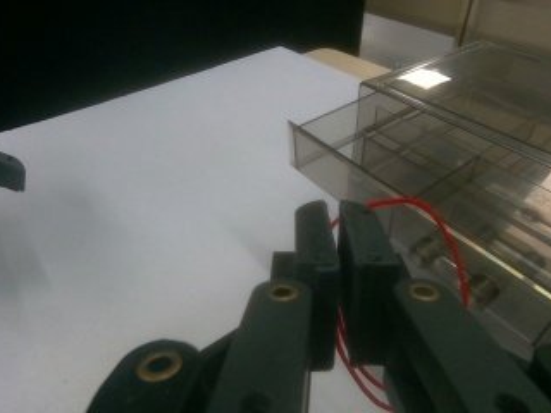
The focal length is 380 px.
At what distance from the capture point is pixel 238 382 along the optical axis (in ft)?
0.162

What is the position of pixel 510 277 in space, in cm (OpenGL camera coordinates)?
(8.2, -2.5, -12.5)

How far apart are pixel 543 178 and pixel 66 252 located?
30.2 cm

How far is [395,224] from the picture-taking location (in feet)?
0.539

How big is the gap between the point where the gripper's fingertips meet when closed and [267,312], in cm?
5.2

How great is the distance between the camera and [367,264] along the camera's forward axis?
7.2 centimetres

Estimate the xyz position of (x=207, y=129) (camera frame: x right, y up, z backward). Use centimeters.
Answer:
(-7.0, 7.9, -39.3)

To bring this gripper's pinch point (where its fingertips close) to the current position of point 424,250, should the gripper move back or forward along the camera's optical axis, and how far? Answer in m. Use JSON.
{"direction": "forward", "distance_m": 0.035}

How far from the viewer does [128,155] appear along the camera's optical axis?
36.5 cm

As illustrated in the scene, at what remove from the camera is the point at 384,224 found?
6.71 inches

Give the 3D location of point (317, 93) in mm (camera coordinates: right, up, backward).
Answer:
(51, 134, -441)

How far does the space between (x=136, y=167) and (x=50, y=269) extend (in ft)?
0.386

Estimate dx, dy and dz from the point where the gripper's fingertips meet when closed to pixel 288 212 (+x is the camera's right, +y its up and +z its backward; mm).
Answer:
(-5, 2, -186)

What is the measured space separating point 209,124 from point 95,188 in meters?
0.131

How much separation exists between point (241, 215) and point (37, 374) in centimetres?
15.9

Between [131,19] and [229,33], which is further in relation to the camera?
[229,33]

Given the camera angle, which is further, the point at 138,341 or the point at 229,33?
the point at 229,33

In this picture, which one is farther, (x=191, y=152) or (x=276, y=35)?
(x=276, y=35)

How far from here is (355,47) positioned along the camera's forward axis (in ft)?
4.548

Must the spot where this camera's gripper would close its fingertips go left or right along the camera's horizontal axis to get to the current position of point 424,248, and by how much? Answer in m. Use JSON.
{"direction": "right", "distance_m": 0.044}

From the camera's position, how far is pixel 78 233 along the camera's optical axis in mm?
293

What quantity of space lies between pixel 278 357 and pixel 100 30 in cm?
86.4

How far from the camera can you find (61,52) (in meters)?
0.726

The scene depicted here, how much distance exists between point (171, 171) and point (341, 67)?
321mm

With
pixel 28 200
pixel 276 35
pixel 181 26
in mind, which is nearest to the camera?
pixel 28 200

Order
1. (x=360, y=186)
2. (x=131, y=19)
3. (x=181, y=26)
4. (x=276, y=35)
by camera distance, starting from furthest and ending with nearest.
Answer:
(x=276, y=35) > (x=181, y=26) > (x=131, y=19) > (x=360, y=186)

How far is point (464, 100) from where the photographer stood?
0.711ft
